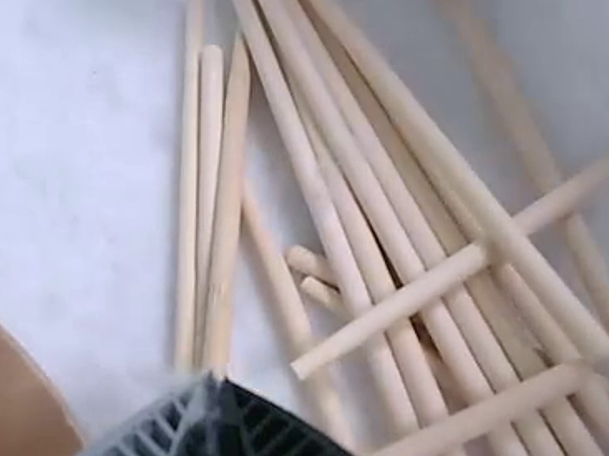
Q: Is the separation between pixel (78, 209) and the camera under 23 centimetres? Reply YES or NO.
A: YES
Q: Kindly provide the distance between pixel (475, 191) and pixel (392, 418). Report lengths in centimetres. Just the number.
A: 5.1
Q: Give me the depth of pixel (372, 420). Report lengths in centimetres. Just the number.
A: 15.4
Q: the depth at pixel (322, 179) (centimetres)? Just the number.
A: 16.9
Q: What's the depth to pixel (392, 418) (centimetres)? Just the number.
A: 14.7
